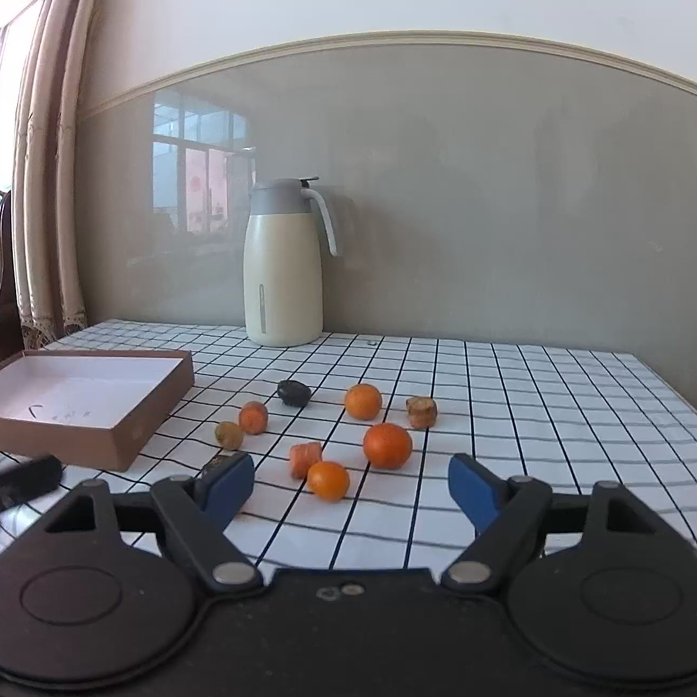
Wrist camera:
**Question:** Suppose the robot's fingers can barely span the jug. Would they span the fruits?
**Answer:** yes

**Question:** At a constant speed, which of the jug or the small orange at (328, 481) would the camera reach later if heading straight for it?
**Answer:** the jug

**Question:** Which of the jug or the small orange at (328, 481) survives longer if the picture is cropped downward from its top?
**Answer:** the small orange

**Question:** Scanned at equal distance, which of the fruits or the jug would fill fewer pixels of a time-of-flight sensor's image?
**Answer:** the fruits

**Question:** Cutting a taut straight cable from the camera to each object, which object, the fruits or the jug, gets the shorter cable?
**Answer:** the fruits

